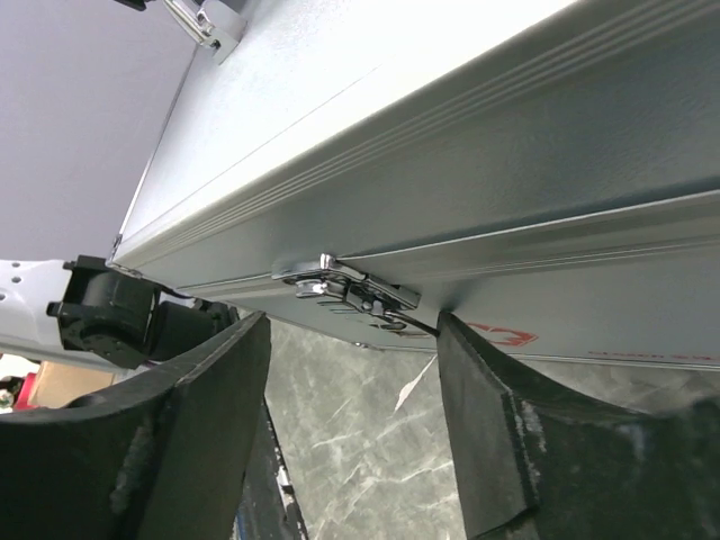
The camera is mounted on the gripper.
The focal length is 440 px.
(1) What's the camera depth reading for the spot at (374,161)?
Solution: Approx. 6.7 cm.
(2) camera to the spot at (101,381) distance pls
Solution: Approx. 78.2 cm.
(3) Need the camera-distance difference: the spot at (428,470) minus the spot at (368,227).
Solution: Approx. 12.9 cm.
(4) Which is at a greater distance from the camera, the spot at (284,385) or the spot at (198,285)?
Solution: The spot at (284,385).
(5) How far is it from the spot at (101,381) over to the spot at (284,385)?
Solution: Approx. 60.0 cm.
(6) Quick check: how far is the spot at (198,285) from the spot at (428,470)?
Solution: Approx. 14.4 cm.
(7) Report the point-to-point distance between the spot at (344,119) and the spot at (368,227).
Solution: Approx. 3.4 cm.
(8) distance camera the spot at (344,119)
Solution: Approx. 6.2 cm.
